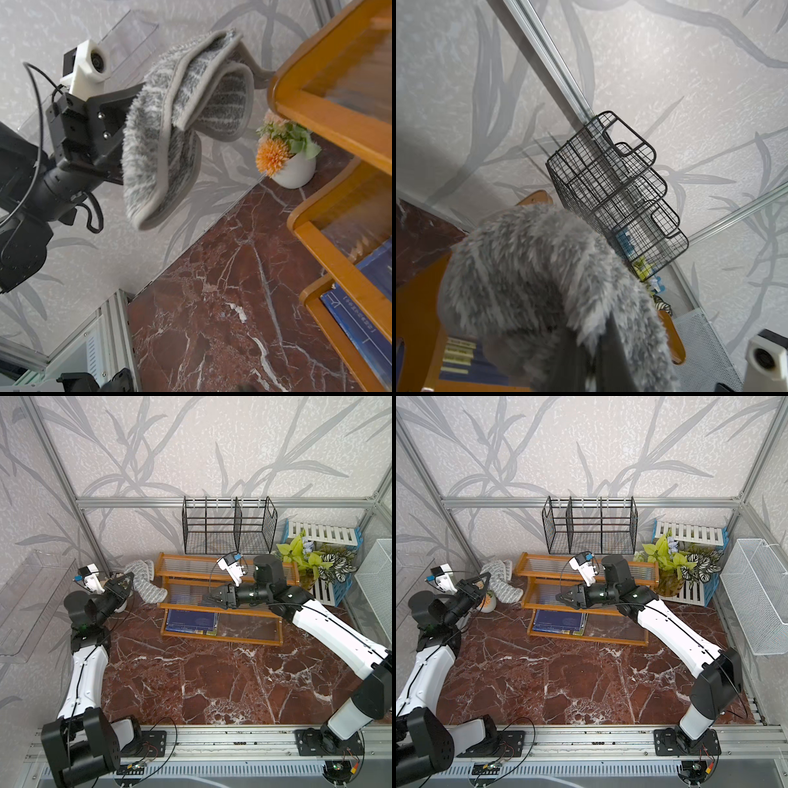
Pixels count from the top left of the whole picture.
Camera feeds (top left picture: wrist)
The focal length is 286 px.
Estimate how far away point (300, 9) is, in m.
0.562
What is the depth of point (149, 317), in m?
0.638
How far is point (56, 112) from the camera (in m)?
0.267
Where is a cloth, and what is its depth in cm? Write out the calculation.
Location: (175, 122)
Edge pixels: (123, 179), (245, 47)
Size in pixels = √((245 − 123)² + (179 − 47)²) = 180 px
True size ≈ 14.6 cm
Distance from the camera = focal length × true size / size in pixels = 286 × 14.6 / 180 = 23.2 cm
